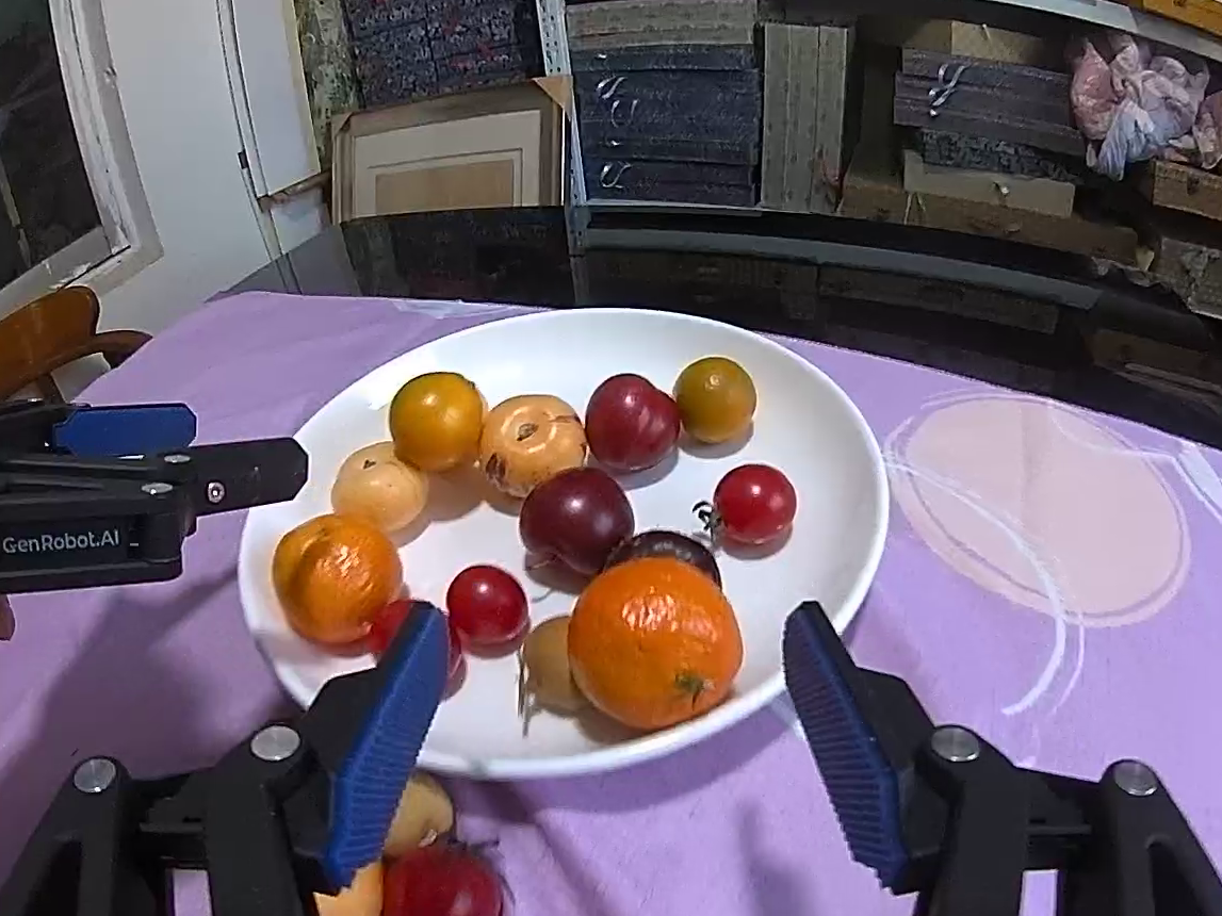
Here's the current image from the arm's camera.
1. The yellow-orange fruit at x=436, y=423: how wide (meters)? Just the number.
0.040
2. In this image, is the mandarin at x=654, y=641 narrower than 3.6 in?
yes
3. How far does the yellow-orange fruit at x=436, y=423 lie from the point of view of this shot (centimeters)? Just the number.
25.1
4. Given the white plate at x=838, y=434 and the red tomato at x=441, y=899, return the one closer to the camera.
red tomato
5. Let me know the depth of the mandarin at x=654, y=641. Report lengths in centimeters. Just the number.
16.4
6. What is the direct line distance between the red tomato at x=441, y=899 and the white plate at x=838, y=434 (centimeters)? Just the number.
21.9
